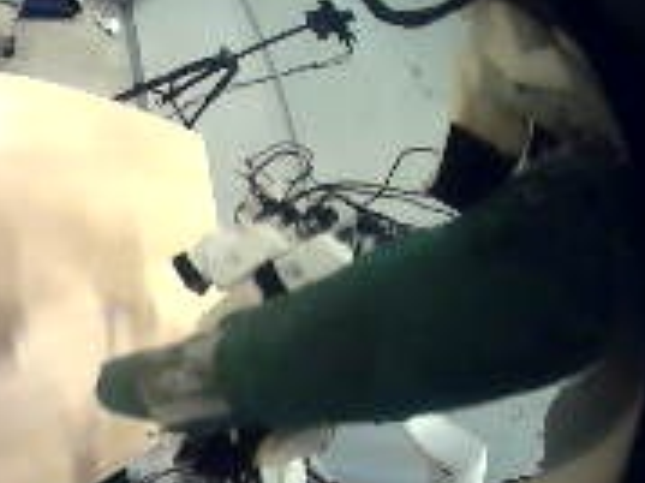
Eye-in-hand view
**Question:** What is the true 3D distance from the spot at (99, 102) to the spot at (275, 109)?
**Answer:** ~0.874 metres

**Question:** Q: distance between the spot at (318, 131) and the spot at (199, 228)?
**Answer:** ~0.714 metres

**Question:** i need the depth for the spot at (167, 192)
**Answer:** ~0.571 metres

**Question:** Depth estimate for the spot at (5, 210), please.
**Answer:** ~0.193 metres

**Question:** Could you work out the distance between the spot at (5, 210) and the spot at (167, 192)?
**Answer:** ~0.386 metres

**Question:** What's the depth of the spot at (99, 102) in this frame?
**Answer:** ~0.407 metres

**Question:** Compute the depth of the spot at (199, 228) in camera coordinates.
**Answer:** ~0.683 metres

